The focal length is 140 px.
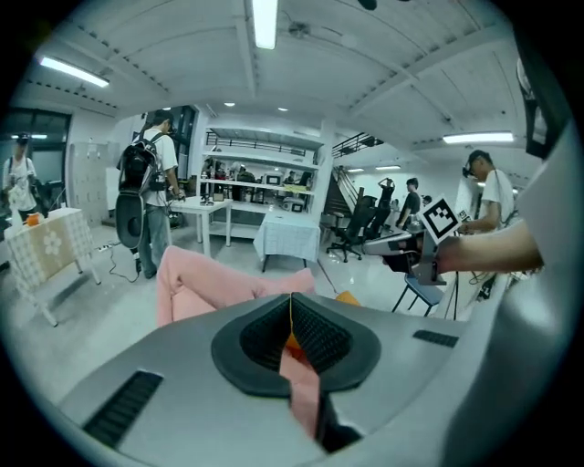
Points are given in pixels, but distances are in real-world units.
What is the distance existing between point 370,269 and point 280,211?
178.5 cm

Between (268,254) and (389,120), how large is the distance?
11.451 ft

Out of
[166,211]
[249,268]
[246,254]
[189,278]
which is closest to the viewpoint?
[189,278]

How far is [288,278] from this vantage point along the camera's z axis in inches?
25.87

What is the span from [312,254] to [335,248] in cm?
110.7

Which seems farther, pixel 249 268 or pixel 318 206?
pixel 318 206

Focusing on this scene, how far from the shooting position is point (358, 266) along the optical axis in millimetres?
2074

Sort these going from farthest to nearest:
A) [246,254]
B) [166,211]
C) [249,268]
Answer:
[246,254]
[249,268]
[166,211]

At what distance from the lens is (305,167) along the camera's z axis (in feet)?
6.971

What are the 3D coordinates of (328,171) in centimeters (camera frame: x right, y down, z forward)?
(71.0, -105.9, 239.5)

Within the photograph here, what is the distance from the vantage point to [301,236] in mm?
1497

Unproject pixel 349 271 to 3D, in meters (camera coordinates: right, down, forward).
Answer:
(0.899, 0.636, 1.912)

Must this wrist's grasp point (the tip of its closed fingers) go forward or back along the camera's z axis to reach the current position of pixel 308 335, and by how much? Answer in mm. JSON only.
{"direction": "back", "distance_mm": 27}

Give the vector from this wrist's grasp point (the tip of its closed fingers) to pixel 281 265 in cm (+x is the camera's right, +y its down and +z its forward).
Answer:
(-11.9, 44.8, 171.1)

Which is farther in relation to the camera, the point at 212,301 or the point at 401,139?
the point at 401,139

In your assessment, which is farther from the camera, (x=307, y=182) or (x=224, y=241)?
(x=307, y=182)

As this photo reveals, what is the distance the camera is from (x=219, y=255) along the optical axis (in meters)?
1.780

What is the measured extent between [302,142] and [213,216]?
2188 millimetres

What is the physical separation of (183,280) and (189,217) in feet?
10.150

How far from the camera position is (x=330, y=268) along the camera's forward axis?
1919 mm

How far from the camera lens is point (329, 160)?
2.329 metres

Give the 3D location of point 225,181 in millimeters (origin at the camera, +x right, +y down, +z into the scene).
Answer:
(-945, -697, 1876)

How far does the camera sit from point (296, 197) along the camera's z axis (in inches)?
95.49

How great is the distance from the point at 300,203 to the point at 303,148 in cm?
108.4

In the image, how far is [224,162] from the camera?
2.320m

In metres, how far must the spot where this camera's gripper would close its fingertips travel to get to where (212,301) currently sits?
0.280

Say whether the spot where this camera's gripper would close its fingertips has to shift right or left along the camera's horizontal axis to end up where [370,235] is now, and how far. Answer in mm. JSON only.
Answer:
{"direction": "right", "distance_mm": 1675}
